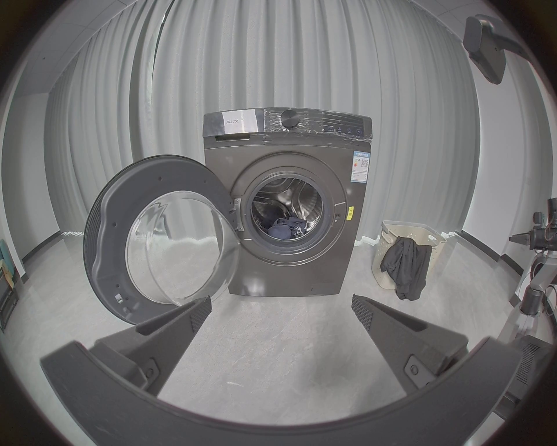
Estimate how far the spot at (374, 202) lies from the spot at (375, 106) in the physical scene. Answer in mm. approximately 775mm
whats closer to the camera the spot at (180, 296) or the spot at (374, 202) the spot at (180, 296)
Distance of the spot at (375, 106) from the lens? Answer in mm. approximately 817mm
